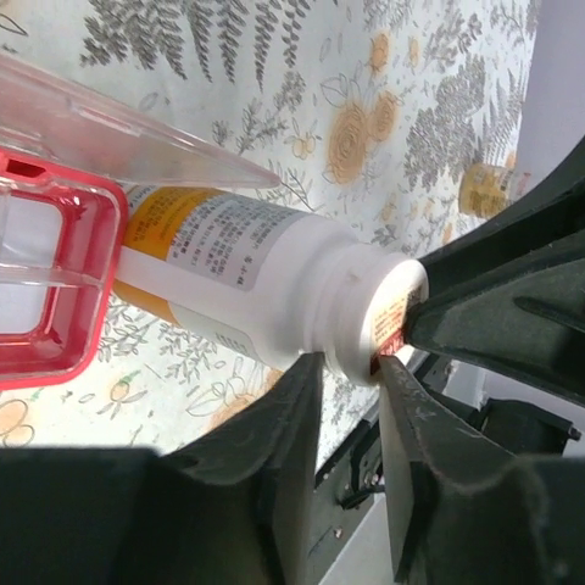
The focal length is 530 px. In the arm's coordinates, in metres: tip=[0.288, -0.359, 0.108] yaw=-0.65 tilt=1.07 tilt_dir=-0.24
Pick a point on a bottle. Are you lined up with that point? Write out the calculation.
Bottle: at (256, 273)
Where the gripper would land if it went straight down: (122, 280)
Offset right in the picture ≈ -0.006 m, after correcting for the viewing angle (in raw pixels, the point is right of the landing spot)
Offset up in the picture ≈ 0.024 m
Picture right, in the arm's axes = (cos(yaw), sin(yaw)) = (cos(-0.65), sin(-0.65)) = (0.796, -0.605)
Picture up, in the arm's axes = (-sin(yaw), cos(yaw)) = (0.605, 0.796)
Move = offset right * picture right + offset up * picture up = -0.006 * (0.796, -0.605) + 0.024 * (0.605, 0.796) = (0.010, 0.023) m
New position = tip + move = (0.288, -0.359) + (0.010, 0.023) = (0.298, -0.336) m
Distance to move = sqrt(0.010^2 + 0.023^2) = 0.025 m
Lined up (within 0.02 m)? 0.025 >= 0.02, so no
